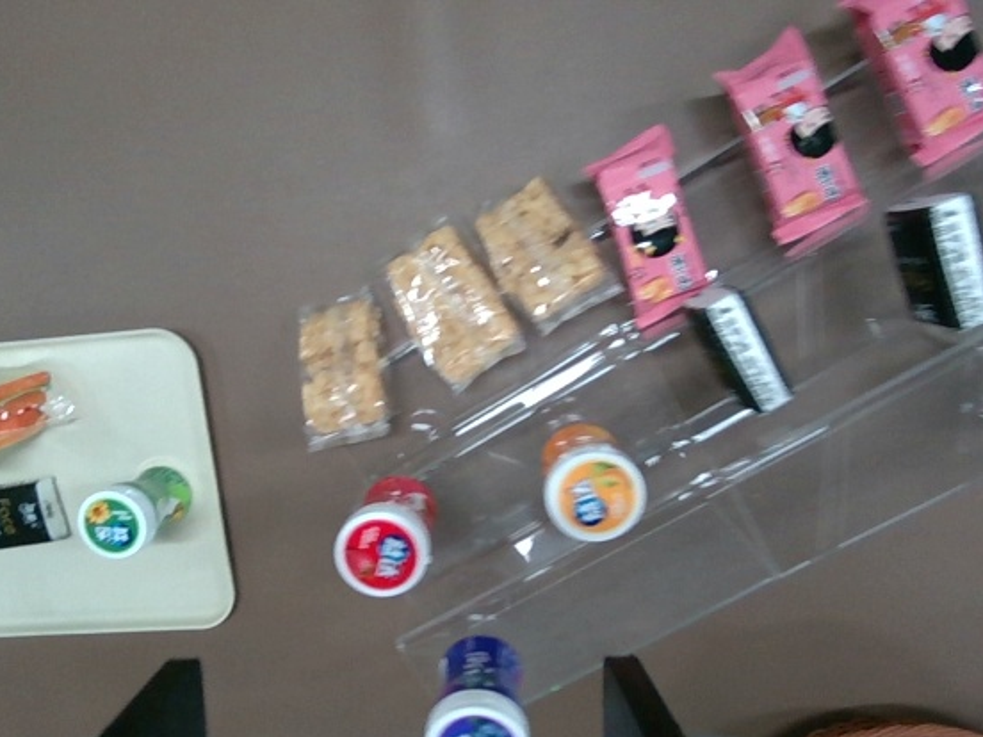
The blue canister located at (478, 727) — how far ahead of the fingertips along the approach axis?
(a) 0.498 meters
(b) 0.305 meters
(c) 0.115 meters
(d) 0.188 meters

d

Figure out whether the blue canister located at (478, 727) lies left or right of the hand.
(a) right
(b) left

a

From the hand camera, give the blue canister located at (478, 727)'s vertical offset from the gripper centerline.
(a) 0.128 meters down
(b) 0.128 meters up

a

